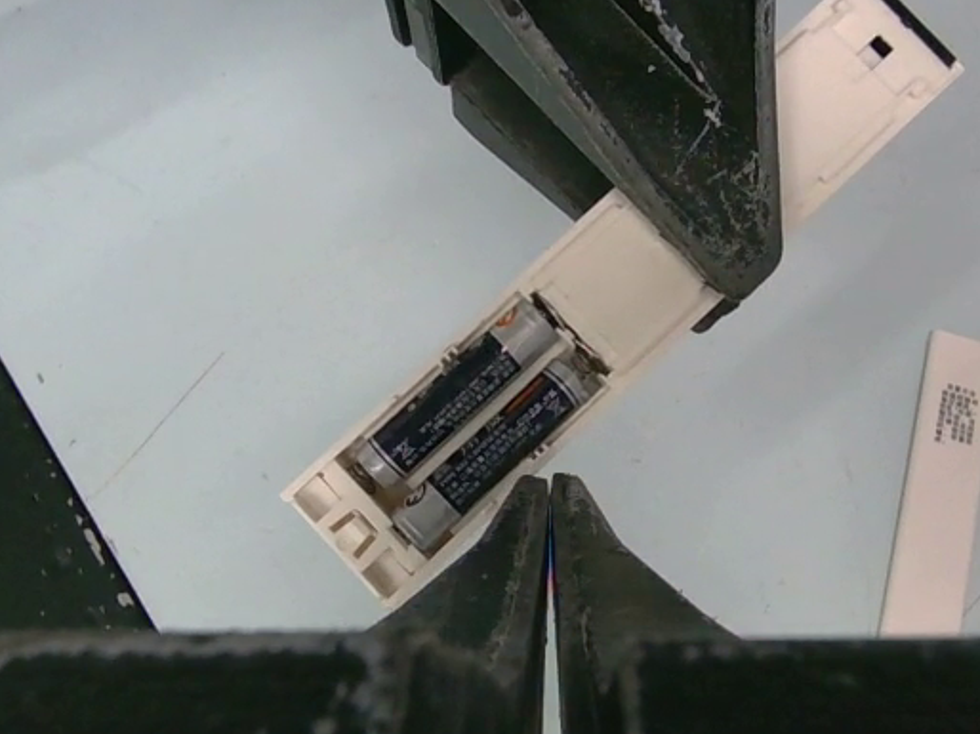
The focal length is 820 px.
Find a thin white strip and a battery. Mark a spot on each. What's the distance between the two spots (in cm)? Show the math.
Thin white strip: pixel (923, 601), depth ≈ 30.3 cm
Battery: pixel (513, 433), depth ≈ 14.5 cm
Difference across the image ≈ 16.1 cm
Depth difference = 30.3 - 14.5 = 15.8 cm
Distance = √(difference across the image² + depth difference²) = √(16.1² + 15.8²) = 22.6 cm
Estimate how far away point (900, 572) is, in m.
0.307
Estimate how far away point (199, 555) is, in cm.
30.0
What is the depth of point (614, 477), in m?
0.319
